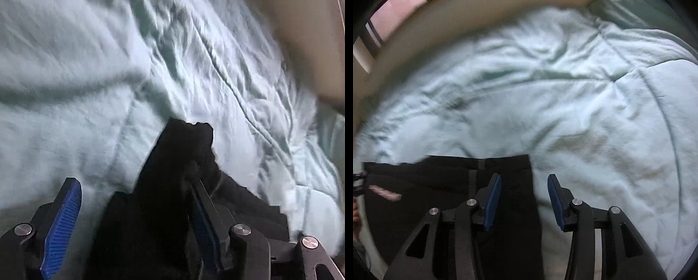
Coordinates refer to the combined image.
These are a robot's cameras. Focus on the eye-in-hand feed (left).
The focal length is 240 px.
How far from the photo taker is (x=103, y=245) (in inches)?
5.55

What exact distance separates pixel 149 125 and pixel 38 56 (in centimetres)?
11.0

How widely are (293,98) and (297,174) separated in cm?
25.1

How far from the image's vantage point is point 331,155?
809 mm

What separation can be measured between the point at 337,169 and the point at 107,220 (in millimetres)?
976

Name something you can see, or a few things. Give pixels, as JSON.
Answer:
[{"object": "black garment", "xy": [163, 204]}]

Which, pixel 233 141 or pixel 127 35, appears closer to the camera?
pixel 127 35

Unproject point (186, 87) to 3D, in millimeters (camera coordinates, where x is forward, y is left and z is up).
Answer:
(257, -16, 57)

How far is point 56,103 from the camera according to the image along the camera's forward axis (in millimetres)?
137

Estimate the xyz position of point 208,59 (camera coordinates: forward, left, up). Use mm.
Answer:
(303, -50, 105)

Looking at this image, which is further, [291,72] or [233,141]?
[291,72]

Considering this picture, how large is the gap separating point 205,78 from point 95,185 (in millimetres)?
198

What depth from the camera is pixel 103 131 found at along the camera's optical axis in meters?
0.168

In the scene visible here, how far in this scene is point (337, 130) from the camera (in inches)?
31.26

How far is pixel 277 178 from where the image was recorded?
0.550 metres

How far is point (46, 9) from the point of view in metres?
0.125

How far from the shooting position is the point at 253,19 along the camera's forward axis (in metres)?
0.474

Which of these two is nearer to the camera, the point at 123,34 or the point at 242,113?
the point at 123,34
